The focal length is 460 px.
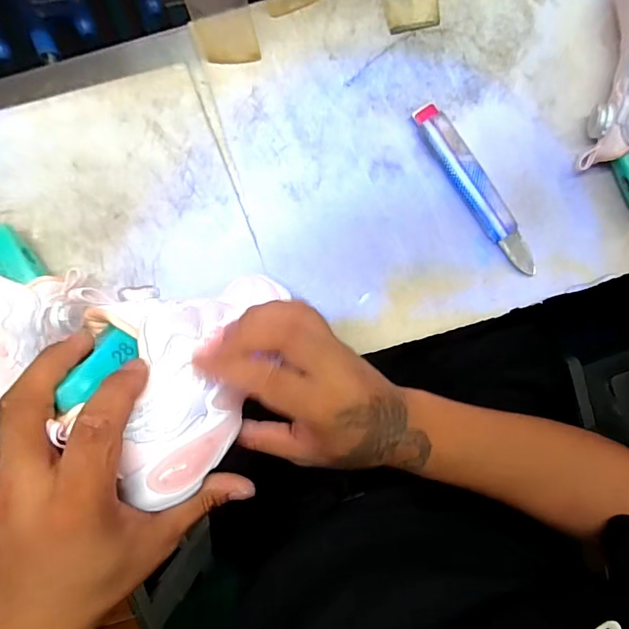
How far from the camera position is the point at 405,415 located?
318mm

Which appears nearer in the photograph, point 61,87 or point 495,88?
point 495,88

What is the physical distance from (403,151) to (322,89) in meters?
0.082

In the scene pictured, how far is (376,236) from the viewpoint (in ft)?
1.357

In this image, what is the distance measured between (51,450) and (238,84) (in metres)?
0.313

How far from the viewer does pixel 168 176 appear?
0.433 metres

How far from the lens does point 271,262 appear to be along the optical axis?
0.421 meters

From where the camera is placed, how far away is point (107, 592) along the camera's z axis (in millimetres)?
259

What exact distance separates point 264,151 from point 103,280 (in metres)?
0.176

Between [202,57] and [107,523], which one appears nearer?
[107,523]

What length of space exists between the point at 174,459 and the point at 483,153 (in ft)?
1.119

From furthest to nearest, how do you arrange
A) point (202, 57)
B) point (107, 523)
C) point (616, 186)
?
point (202, 57)
point (616, 186)
point (107, 523)

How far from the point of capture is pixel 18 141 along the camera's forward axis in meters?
0.445

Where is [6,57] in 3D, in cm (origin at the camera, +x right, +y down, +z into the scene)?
(-26.2, -22.0, 49.4)

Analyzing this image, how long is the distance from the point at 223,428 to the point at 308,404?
6.1 cm

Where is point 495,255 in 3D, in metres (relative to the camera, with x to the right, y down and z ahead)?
(0.162, -0.051, 0.400)

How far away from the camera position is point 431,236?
1.337 ft

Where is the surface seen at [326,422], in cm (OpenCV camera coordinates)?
(0.9, 6.8, 28.2)

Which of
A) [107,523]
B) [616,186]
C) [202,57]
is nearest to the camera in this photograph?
[107,523]

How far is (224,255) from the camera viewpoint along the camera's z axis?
1.386ft

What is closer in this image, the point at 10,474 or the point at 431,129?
the point at 10,474

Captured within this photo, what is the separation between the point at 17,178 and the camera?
44.7 centimetres

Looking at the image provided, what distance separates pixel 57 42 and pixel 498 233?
16.62 inches
